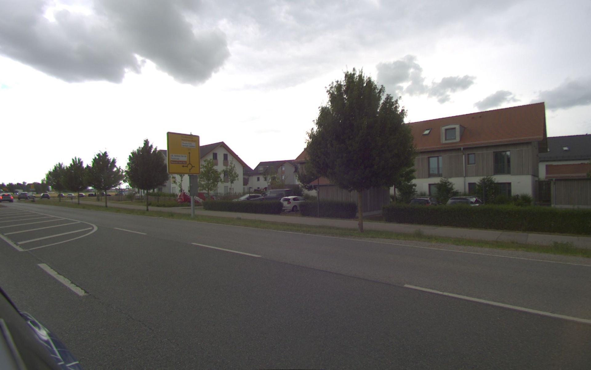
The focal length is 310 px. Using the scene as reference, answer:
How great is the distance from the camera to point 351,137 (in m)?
12.6

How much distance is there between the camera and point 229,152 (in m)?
55.5

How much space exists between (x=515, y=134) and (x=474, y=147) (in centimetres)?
335

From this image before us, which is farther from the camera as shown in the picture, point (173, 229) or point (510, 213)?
point (510, 213)

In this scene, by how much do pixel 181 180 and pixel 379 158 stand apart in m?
47.0

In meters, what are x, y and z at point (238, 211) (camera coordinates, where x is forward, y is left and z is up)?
(29.58, 5.07, -2.59)

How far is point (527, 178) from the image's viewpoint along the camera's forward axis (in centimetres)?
2749

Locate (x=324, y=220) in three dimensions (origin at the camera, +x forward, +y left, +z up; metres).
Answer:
(21.06, -2.31, -2.43)

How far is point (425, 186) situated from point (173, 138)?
84.9 ft

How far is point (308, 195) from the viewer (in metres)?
41.3

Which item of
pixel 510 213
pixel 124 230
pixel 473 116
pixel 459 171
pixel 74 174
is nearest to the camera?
pixel 124 230

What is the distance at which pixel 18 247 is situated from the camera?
822 cm

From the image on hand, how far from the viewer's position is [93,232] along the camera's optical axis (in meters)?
11.5

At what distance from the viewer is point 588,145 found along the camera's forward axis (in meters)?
47.8

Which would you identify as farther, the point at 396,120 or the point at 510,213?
the point at 510,213

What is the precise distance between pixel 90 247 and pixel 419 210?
1631cm

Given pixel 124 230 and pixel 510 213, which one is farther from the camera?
pixel 510 213

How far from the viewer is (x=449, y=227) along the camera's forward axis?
1625 cm

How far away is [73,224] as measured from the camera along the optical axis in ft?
48.1

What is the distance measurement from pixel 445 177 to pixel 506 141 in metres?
6.15

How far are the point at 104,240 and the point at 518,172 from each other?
106 ft

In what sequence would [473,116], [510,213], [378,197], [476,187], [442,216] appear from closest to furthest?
[510,213], [442,216], [378,197], [476,187], [473,116]

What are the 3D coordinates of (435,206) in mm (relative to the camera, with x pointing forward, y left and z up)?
(17855, -8386, -1247)
